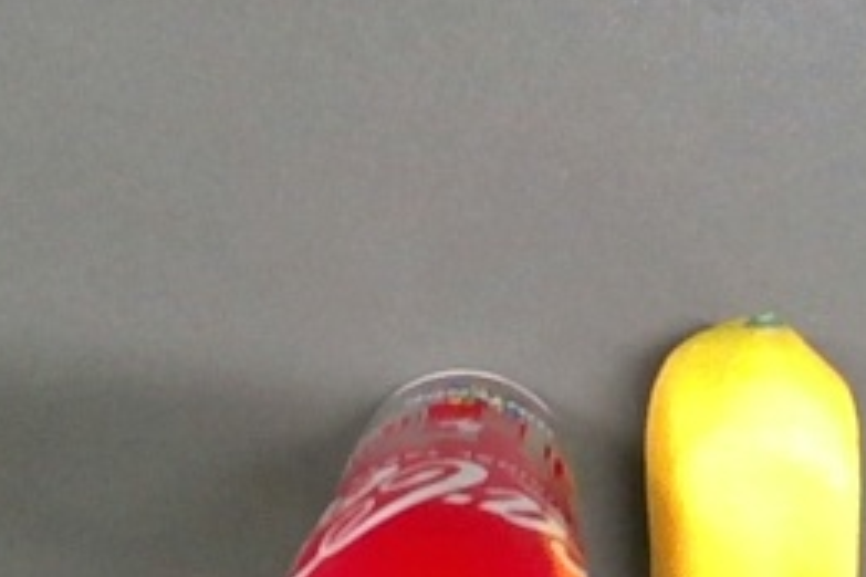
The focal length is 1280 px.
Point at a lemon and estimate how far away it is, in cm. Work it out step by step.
Position in the image: (754, 422)
Edges: (647, 508), (856, 499)
Size in the image = sqrt((856 - 647)**2 + (508 - 499)**2) = 209 px
Actual size ~ 4.3 cm
Distance from the camera = focal length * actual size / size in the image = 1280 * 4.3 / 209 = 26.3 cm
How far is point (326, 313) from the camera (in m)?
0.297
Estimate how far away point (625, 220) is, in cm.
29.2
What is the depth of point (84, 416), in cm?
30.2
